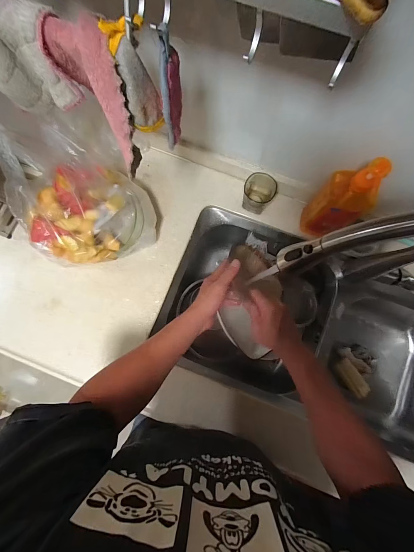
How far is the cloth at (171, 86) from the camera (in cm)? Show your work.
Endpoints: (164, 23), (173, 148)
Physical size ≈ 15.2 cm
Size in pixels = sqrt((173 - 164)^2 + (148 - 23)^2) = 125 px
Focal length ≈ 260 px
Distance from the camera = focal length * physical size / size in pixels = 260 * 15.2 / 125 = 31.6 cm
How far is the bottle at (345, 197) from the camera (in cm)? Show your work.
Endpoints: (302, 233), (390, 160)
Physical size ≈ 22.8 cm
Size in pixels = sqrt((390 - 302)^2 + (233 - 160)^2) = 114 px
Distance from the camera = focal length * physical size / size in pixels = 260 * 22.8 / 114 = 52.0 cm
